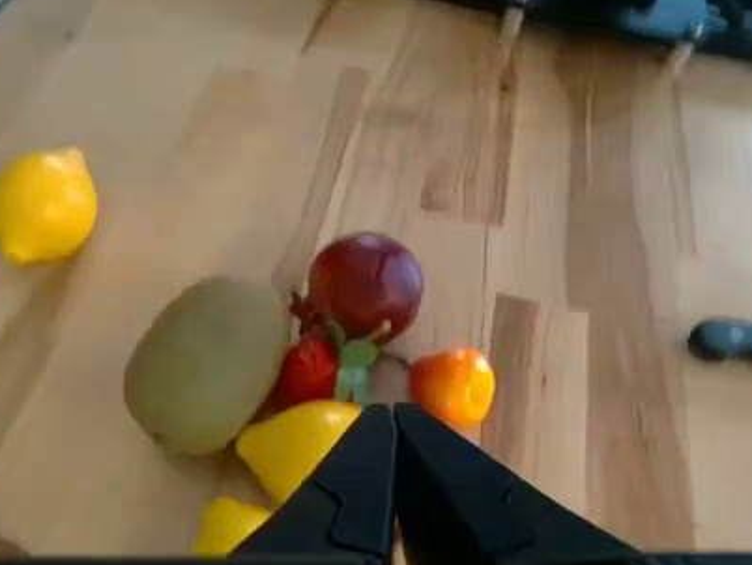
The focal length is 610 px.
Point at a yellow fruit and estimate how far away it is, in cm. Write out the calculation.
Pixel: (42, 201)
Endpoints: (33, 152), (49, 259)
Span in pixels = sqrt((49 - 33)^2 + (259 - 152)^2) = 108 px
True span: about 4.5 cm
Depth = focal length * true span / span in pixels = 610 * 4.5 / 108 = 25.4 cm
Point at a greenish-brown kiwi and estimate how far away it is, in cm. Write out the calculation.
Pixel: (204, 365)
Endpoints: (154, 437), (262, 285)
Span in pixels = sqrt((262 - 154)^2 + (437 - 285)^2) = 186 px
True span: about 6.7 cm
Depth = focal length * true span / span in pixels = 610 * 6.7 / 186 = 22.0 cm
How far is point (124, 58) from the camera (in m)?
0.345
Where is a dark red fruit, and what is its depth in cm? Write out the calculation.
Pixel: (365, 272)
Endpoints: (309, 275), (421, 296)
Span in pixels = sqrt((421 - 309)^2 + (296 - 275)^2) = 114 px
True span: about 4.5 cm
Depth = focal length * true span / span in pixels = 610 * 4.5 / 114 = 24.1 cm
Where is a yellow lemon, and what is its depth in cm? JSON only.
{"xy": [232, 517], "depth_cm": 19.8}
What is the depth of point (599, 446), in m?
0.247
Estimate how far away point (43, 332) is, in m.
0.254
